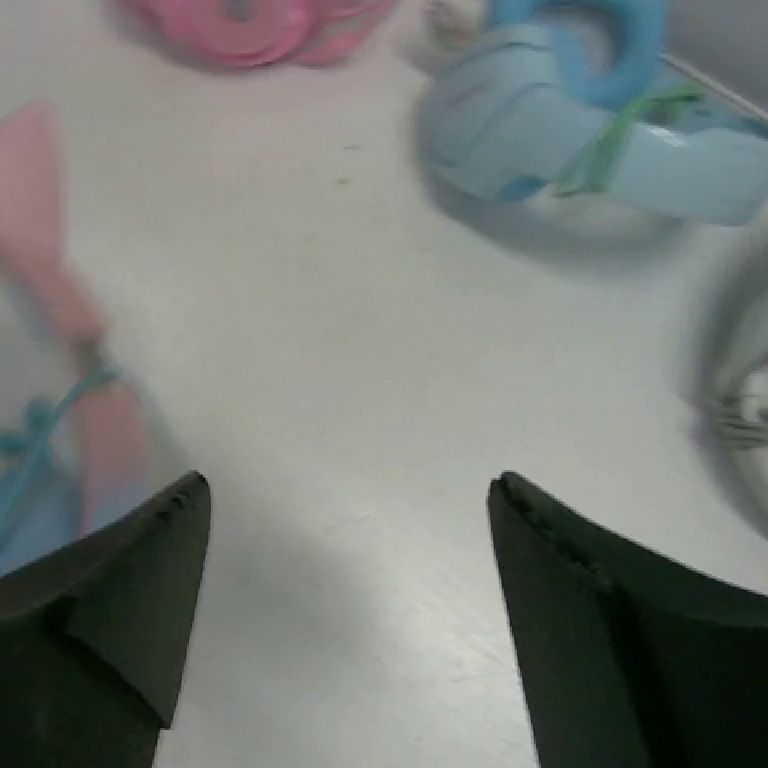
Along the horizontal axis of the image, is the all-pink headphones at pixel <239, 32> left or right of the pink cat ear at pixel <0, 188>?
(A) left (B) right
(B)

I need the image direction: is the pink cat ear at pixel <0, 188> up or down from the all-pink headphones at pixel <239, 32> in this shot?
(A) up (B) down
(B)

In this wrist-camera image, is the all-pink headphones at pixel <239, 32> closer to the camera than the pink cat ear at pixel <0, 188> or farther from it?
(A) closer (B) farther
(B)

